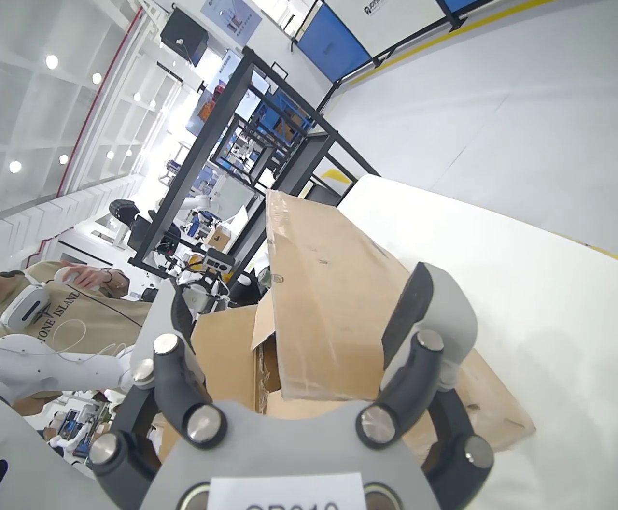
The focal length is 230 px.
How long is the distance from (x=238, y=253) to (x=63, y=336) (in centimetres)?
59.4

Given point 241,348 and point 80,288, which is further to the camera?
point 80,288

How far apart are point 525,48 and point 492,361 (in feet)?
6.678

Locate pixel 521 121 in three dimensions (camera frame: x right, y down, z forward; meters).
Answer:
(1.087, -0.652, 1.075)

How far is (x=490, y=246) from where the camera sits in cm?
31.1

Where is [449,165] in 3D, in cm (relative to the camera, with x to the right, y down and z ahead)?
(84.0, -49.5, 132.2)

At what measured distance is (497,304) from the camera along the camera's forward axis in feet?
0.888

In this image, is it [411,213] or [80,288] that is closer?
[411,213]

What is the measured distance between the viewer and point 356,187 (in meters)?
0.707

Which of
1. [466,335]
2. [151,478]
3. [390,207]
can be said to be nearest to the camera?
[151,478]

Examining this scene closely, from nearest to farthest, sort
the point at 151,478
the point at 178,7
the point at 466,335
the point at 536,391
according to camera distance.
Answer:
the point at 151,478 → the point at 466,335 → the point at 536,391 → the point at 178,7

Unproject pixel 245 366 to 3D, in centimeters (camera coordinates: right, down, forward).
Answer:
(-8.9, 17.5, 35.1)

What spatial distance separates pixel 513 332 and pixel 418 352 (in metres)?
0.270

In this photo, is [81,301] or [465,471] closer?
[465,471]

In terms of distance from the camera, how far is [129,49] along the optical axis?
341.9 centimetres

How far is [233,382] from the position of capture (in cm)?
33.2

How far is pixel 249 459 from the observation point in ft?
0.167

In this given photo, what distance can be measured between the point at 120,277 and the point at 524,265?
3.795 feet

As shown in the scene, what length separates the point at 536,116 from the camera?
40.09 inches

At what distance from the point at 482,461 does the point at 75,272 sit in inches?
42.93

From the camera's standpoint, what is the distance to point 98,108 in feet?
11.748

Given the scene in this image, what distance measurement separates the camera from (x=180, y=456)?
0.164 feet

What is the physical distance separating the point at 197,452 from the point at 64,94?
17.327 ft
